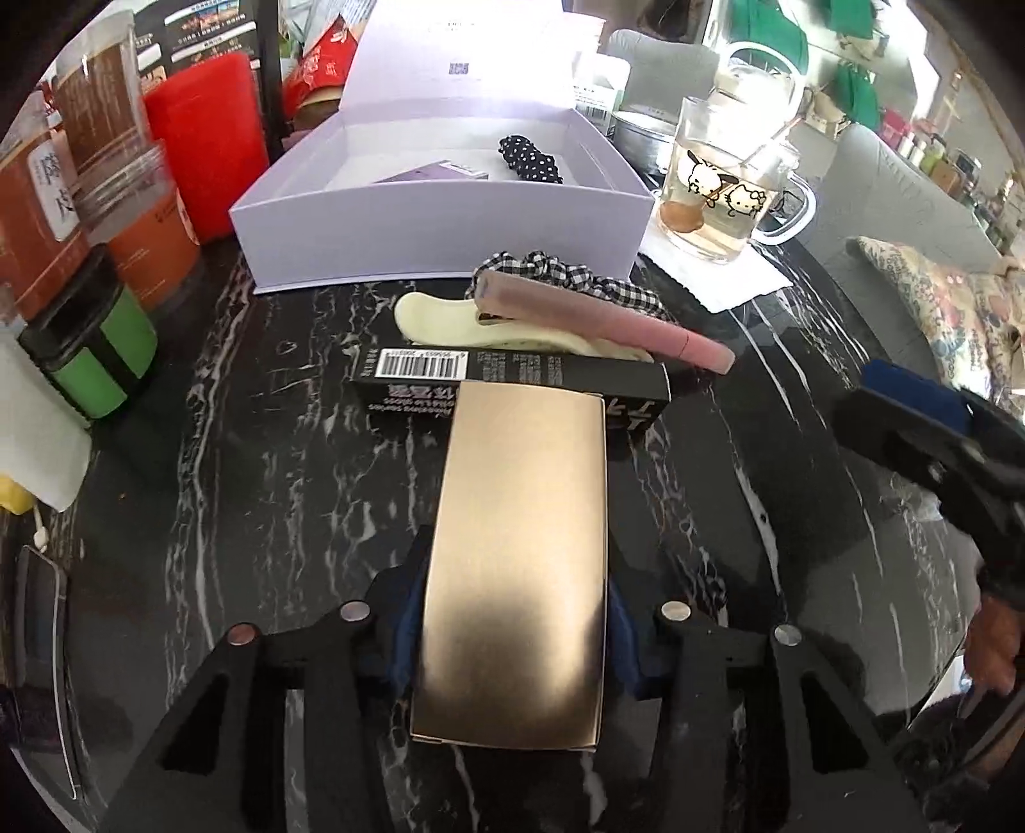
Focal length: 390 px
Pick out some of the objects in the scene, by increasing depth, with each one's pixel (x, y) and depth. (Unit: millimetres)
pink lip gloss tube: [503, 295], 125 mm
black lip gloss box: [393, 379], 132 mm
black checkered scrunchie: [540, 266], 149 mm
glass mug: [719, 186], 183 mm
white napkin: [719, 287], 221 mm
lavender gift box: [409, 178], 229 mm
black polka dot scrunchie: [520, 154], 258 mm

